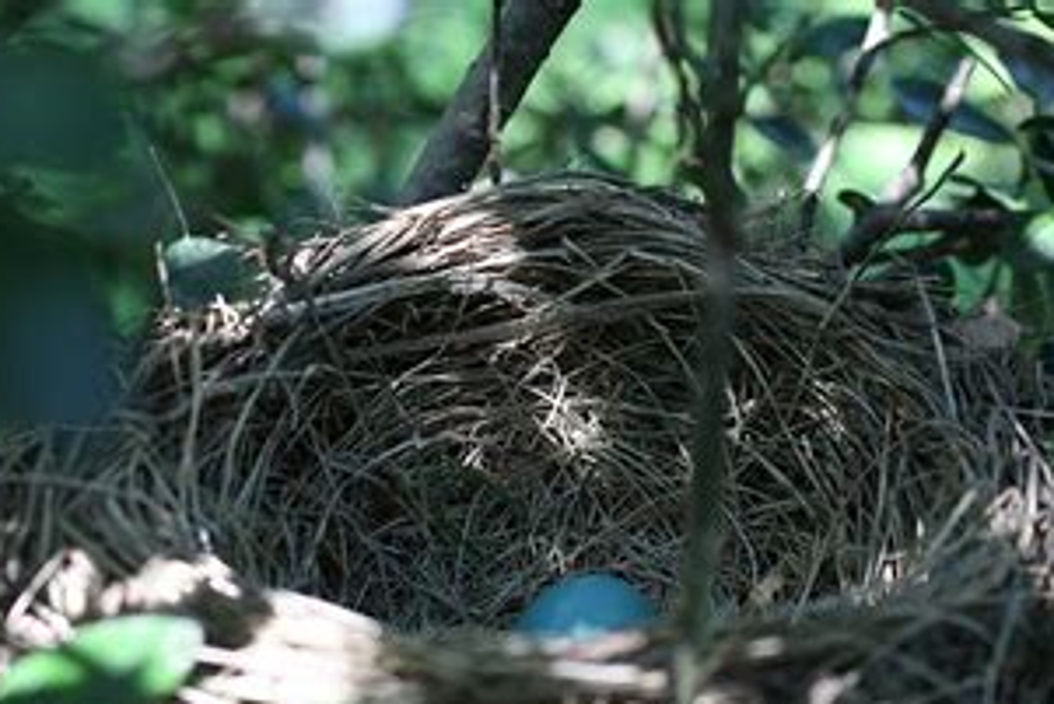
I'm curious how long the nest cup interior at <558, 411> is. No need to be exact. 121 millimetres
